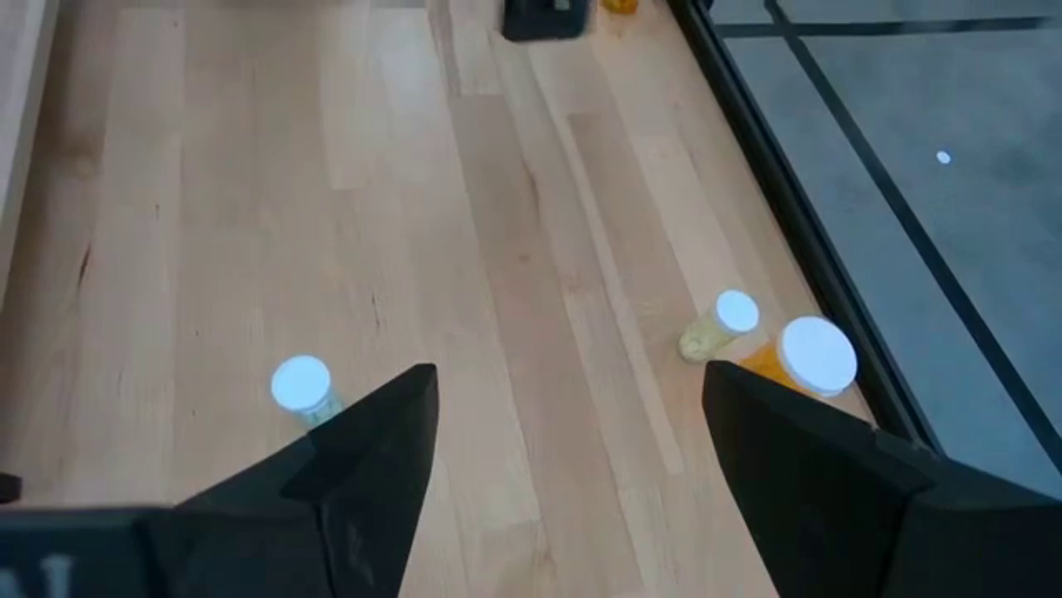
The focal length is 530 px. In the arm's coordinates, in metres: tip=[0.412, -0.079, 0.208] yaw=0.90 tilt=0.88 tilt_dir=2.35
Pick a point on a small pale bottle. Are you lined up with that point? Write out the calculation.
Small pale bottle: at (808, 359)
Spot straight below the gripper: (494, 519)
Offset right in the image ≈ 0.171 m
Offset up in the image ≈ 0.080 m
Image right, in the arm's axes = (cos(yaw), sin(yaw)) = (cos(0.90), sin(0.90)) = (0.622, 0.783)
Image up, in the arm's axes = (-sin(yaw), cos(yaw)) = (-0.783, 0.622)
Move = offset right × image right + offset up × image up = 0.171 × (0.622, 0.783) + 0.080 × (-0.783, 0.622) = (0.044, 0.184) m
New position = tip + move = (0.412, -0.079) + (0.044, 0.184) = (0.456, 0.105) m
Distance to move = √(0.044² + 0.184²) = 0.189 m
Lined up (within 0.02 m)? 0.189 ≥ 0.02, so no
